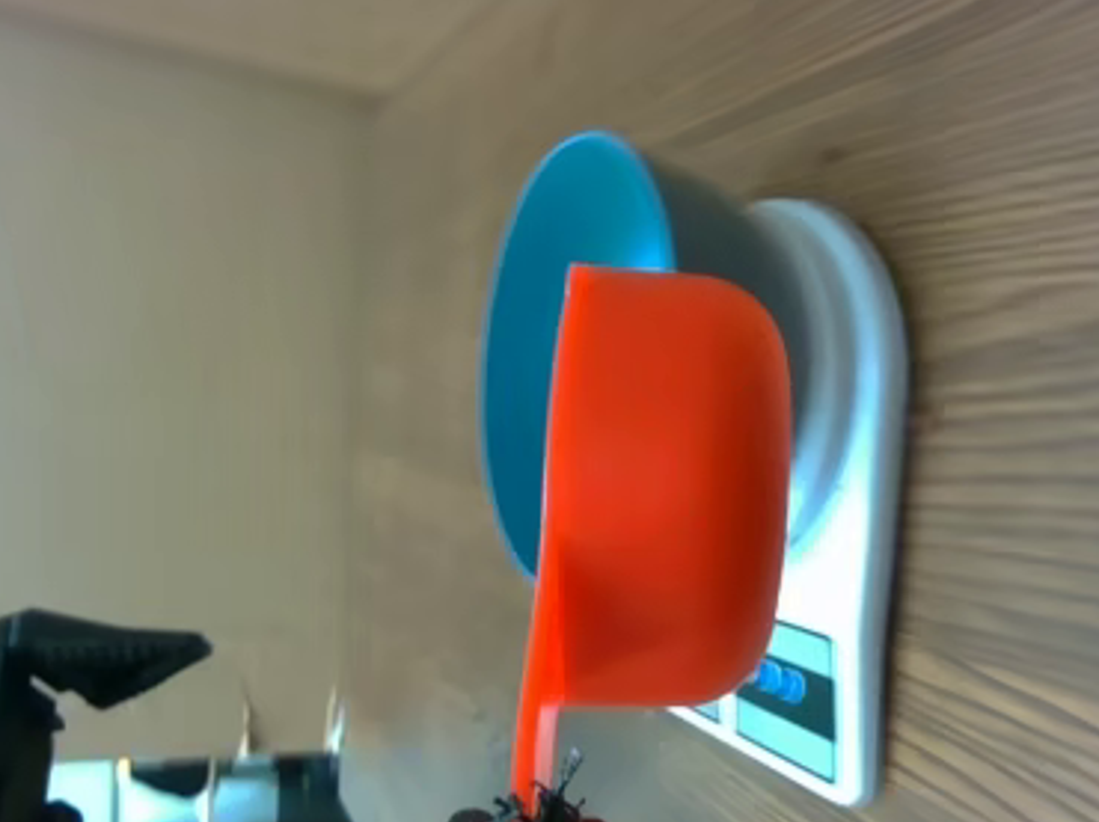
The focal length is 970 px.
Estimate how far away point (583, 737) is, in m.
0.567
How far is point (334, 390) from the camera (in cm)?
111.0
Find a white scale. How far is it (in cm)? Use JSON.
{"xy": [797, 719], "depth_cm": 36.2}
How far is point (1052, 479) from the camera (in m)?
0.284
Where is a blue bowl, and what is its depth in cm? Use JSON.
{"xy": [619, 215], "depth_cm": 38.7}
